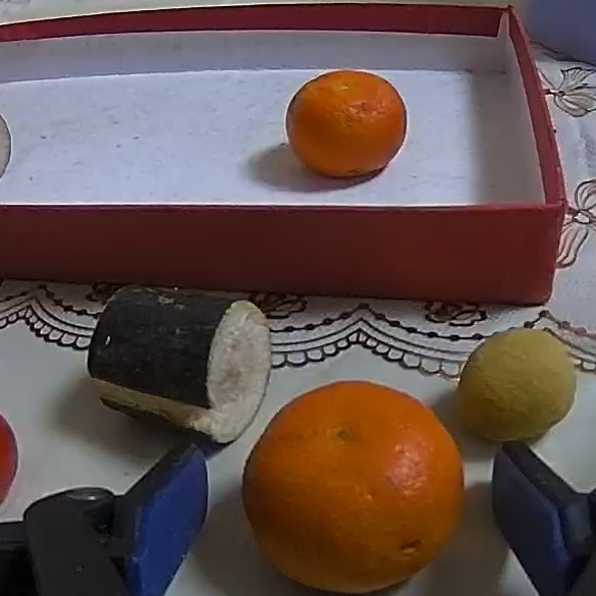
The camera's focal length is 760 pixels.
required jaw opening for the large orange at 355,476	0.04 meters
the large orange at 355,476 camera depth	0.13 meters
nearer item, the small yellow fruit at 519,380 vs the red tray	the small yellow fruit
